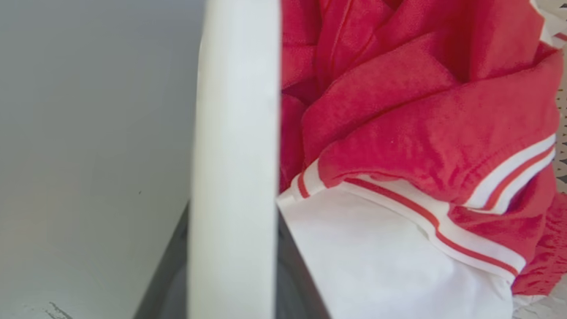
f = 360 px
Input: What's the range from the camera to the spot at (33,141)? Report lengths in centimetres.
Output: 23.1 cm.
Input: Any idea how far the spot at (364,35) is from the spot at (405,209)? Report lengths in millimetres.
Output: 88 mm.
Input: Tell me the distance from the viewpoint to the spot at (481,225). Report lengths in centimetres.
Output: 19.1 cm.
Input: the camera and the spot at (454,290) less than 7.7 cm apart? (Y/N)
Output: N.
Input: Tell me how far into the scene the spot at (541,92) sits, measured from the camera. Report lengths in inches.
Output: 6.5 in.
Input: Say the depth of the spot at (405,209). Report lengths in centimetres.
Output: 17.9 cm.
